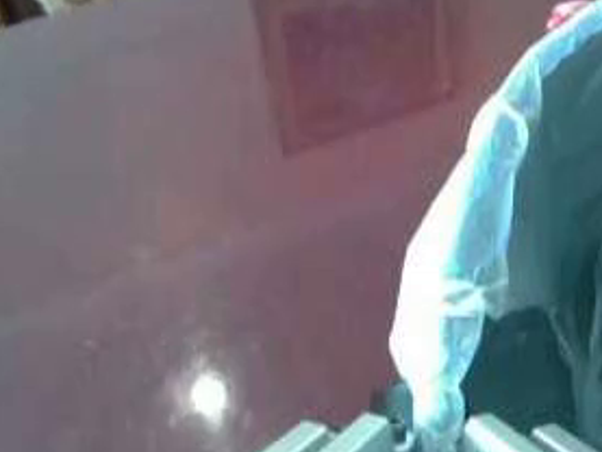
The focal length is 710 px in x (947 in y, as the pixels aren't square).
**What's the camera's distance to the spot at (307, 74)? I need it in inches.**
Approximately 33.5 in.

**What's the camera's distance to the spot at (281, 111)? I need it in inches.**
Approximately 32.4 in.

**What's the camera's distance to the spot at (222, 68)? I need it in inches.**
Approximately 34.8 in.

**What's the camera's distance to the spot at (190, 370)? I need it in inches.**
Approximately 25.8 in.

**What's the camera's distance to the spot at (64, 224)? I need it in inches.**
Approximately 30.8 in.

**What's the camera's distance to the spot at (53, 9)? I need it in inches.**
Approximately 54.8 in.

